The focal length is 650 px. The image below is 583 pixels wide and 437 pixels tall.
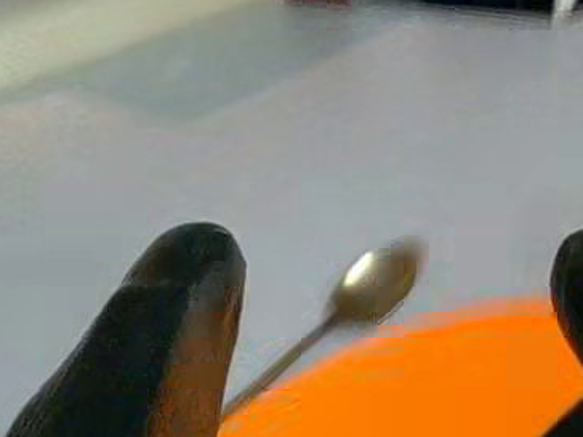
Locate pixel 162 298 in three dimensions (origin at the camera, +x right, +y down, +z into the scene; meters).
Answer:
(-0.015, 0.009, 0.076)

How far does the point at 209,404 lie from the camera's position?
81mm

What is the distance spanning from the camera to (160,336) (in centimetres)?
7.0

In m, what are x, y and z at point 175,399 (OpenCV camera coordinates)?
(-0.012, 0.018, 0.067)

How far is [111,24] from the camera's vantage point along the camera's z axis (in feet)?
2.869

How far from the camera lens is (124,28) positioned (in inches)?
34.72

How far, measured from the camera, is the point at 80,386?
0.065 metres

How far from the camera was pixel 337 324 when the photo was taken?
347 mm

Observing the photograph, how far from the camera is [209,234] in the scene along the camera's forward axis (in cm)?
9.5

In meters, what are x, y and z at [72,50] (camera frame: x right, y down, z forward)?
(-0.281, -0.218, 0.863)

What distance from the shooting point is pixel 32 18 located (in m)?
0.835

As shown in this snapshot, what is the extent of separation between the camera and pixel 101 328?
74 millimetres
